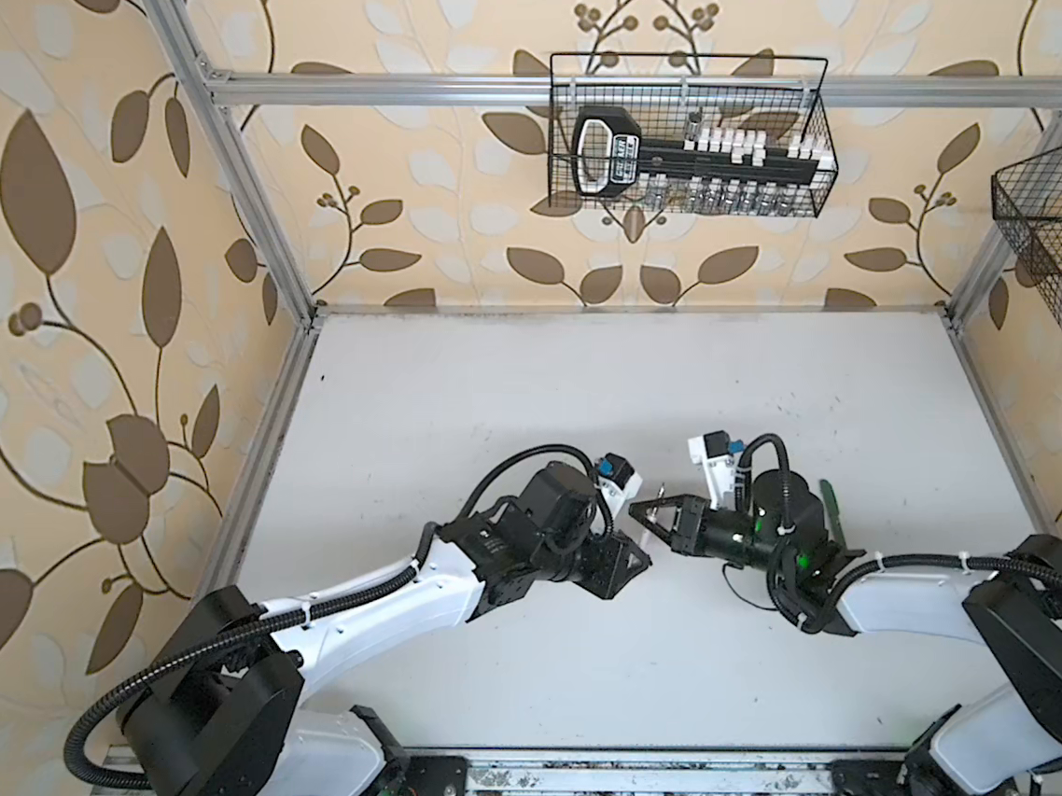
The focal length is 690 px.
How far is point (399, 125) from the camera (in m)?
0.994
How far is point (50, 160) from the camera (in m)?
0.702
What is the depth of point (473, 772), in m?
0.772
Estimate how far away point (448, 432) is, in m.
1.066
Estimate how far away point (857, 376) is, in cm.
113.1
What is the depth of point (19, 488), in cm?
66.2
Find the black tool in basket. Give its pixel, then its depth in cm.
(610, 158), 85.4 cm
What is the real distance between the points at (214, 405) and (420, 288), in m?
0.394
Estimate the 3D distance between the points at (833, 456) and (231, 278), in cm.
95.6
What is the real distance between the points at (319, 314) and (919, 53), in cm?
104.7
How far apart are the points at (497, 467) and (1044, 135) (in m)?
0.908
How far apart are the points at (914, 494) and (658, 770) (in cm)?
52.6
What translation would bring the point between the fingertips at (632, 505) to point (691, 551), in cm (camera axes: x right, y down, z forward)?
6.0, 3.6, -8.5
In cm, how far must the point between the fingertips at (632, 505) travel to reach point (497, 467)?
17.6
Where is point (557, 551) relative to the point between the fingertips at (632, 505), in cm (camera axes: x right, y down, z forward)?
-8.4, 1.5, -16.6
